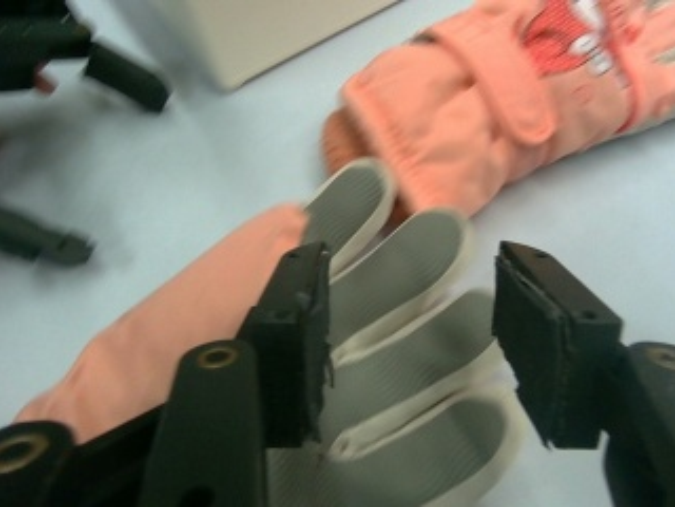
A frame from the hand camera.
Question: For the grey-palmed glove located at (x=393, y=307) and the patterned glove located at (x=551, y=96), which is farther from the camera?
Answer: The patterned glove is the more distant one.

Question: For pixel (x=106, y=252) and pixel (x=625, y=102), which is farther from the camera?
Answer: Pixel (x=106, y=252) is the more distant one.

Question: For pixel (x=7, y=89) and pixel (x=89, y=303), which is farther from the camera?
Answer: Pixel (x=7, y=89) is the more distant one.

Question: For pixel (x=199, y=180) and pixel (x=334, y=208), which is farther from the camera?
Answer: Pixel (x=199, y=180) is the more distant one.

